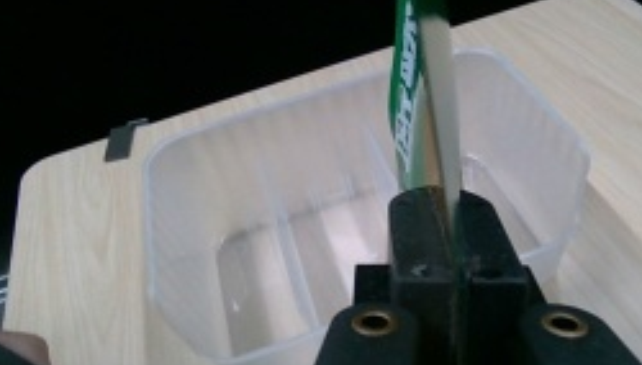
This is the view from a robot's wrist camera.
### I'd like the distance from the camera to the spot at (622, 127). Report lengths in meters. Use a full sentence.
The z-distance from the camera to the spot at (622, 127) is 0.417 m.

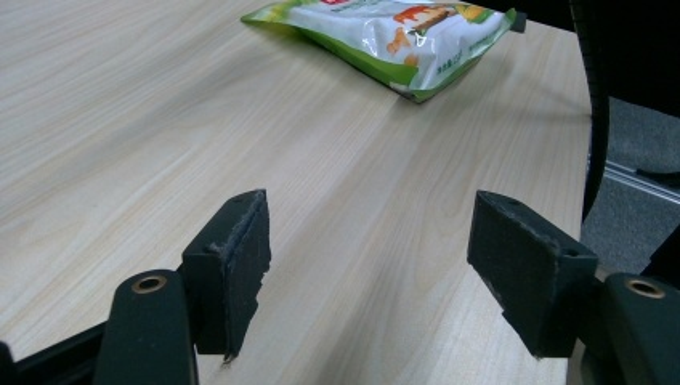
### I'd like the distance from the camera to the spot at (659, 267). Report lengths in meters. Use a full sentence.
The z-distance from the camera to the spot at (659, 267) is 0.375 m.

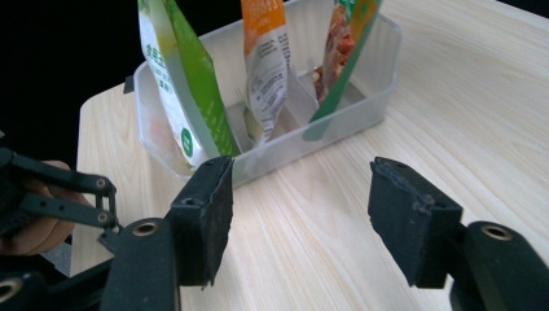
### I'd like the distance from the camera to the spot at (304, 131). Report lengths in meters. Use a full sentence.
The z-distance from the camera to the spot at (304, 131) is 0.249 m.

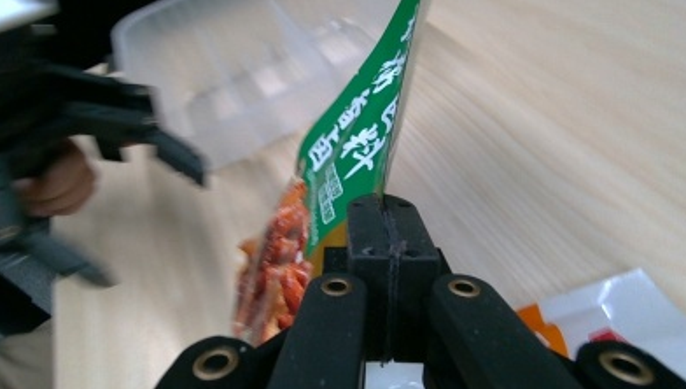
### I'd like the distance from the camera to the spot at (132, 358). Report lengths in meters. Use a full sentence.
The z-distance from the camera to the spot at (132, 358) is 0.249 m.

